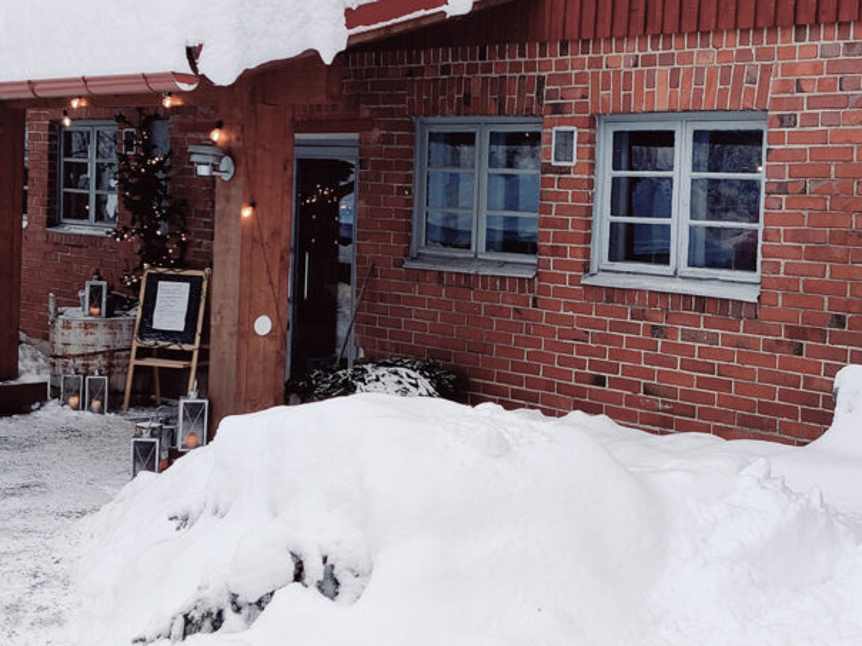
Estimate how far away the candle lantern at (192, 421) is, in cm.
668.4
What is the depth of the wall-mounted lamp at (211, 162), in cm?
638.3
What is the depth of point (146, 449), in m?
6.625
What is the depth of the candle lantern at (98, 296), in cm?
947.7
